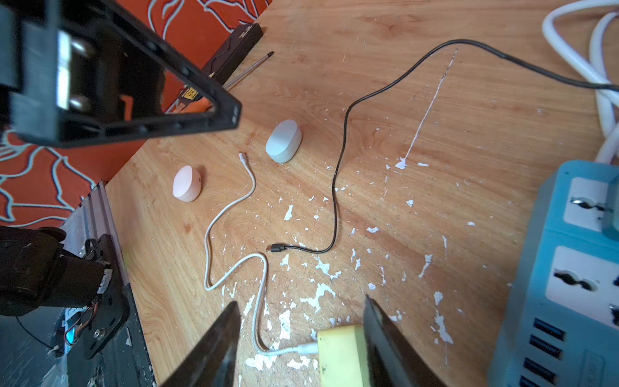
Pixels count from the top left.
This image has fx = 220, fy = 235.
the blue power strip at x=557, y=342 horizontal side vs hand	Right.
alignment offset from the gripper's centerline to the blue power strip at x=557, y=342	Right: 14.2 cm, down: 3.8 cm.
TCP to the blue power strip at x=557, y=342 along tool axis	1.2 cm.
